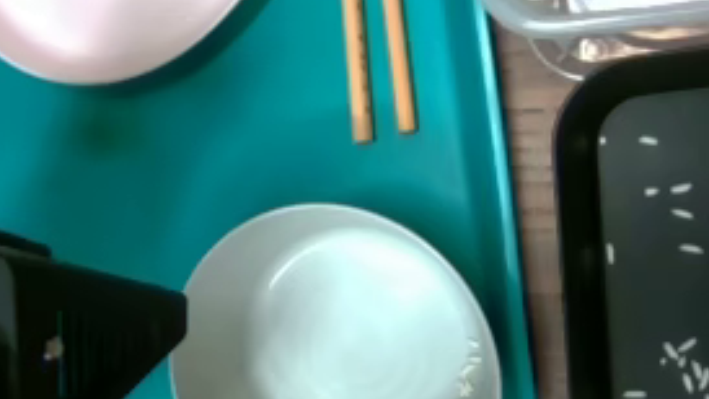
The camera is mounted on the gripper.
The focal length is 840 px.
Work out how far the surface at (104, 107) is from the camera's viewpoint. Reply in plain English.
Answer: The surface at (104, 107) sits about 36.2 centimetres away.
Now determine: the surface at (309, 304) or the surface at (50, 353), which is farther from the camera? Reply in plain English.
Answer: The surface at (309, 304) is the farther one.
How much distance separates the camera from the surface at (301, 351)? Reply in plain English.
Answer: It's roughly 33.7 centimetres from the lens.
